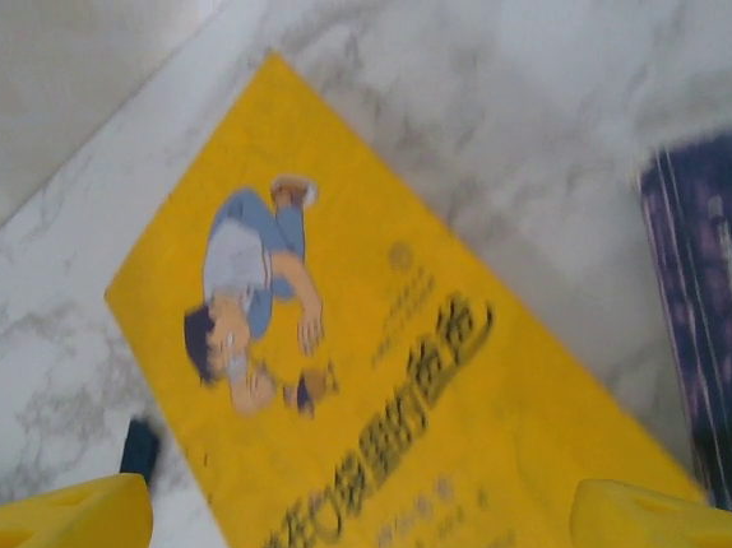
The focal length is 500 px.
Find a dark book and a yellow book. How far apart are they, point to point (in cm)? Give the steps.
Dark book: at (716, 319), depth ≈ 12.5 cm
Yellow book: at (371, 382), depth ≈ 16.5 cm
Offset in the image plane ≈ 8.8 cm
Depth offset = 16.5 - 12.5 = 4.0 cm
Distance = √(offset in the image plane² + depth offset²) = √(8.8² + 4.0²) = 9.7 cm
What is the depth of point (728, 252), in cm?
12.4
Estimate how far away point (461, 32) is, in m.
0.184
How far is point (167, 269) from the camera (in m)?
0.224
